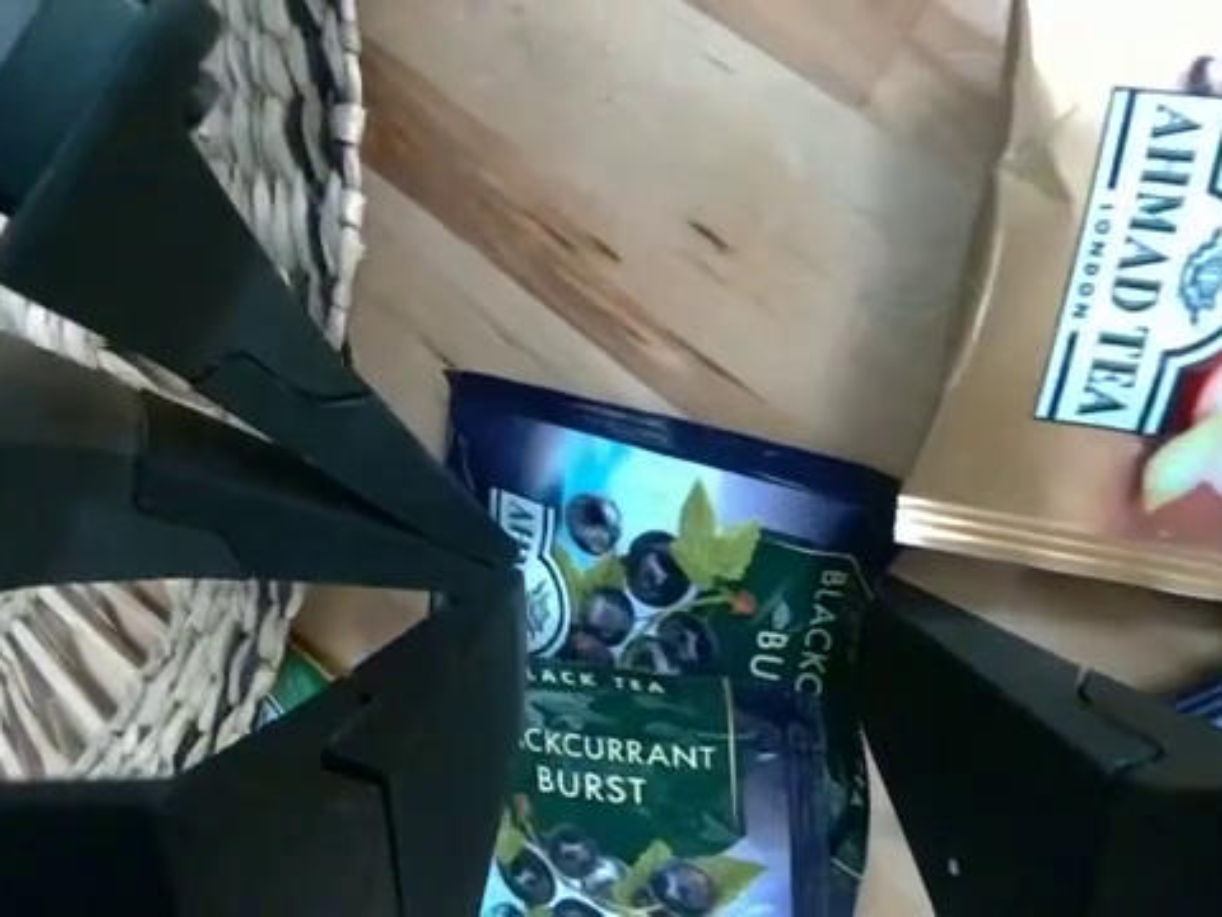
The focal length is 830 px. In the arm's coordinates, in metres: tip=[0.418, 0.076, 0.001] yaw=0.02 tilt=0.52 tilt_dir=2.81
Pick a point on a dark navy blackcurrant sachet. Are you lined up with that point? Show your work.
Dark navy blackcurrant sachet: at (668, 689)
Going straight down, the gripper lands at: (705, 602)
Gap right in the image: about -0.004 m
Gap up in the image: about -0.012 m
Image right, in the arm's axes = (cos(yaw), sin(yaw)) = (cos(0.02), sin(0.02)) = (1.000, 0.020)
Image up, in the arm's axes = (-sin(yaw), cos(yaw)) = (-0.020, 1.000)
Move = gap right * image right + gap up * image up = -0.004 * (1.000, 0.020) + (-0.012) * (-0.020, 1.000) = (-0.004, -0.012) m
New position = tip + move = (0.418, 0.076) + (-0.004, -0.012) = (0.414, 0.064) m
Distance to move = sqrt((-0.004)^2 + (-0.012)^2) = 0.013 m
Lined up (within 0.02 m)? 0.013 < 0.02, so yes
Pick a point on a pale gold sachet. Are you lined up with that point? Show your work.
Pale gold sachet: at (1205, 304)
Going straight down, the gripper lands at: (705, 602)
Gap right in the image: about 0.051 m
Gap up in the image: about 0.039 m
Image right, in the arm's axes = (cos(yaw), sin(yaw)) = (cos(0.02), sin(0.02)) = (1.000, 0.020)
Image up, in the arm's axes = (-sin(yaw), cos(yaw)) = (-0.020, 1.000)
Move = gap right * image right + gap up * image up = 0.051 * (1.000, 0.020) + 0.039 * (-0.020, 1.000) = (0.050, 0.040) m
New position = tip + move = (0.418, 0.076) + (0.050, 0.040) = (0.468, 0.116) m
Distance to move = sqrt(0.050^2 + 0.040^2) = 0.064 m
Lined up (within 0.02 m)? 0.064 >= 0.02, so no
